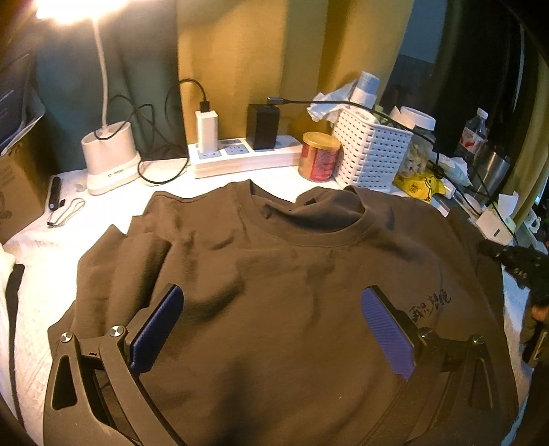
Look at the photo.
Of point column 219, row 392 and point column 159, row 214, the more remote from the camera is point column 159, row 214.
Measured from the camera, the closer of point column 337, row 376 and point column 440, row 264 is point column 337, row 376.
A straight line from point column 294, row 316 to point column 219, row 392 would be nine centimetres long.
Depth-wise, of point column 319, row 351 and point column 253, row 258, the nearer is point column 319, row 351.
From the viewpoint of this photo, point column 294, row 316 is sixteen centimetres away.
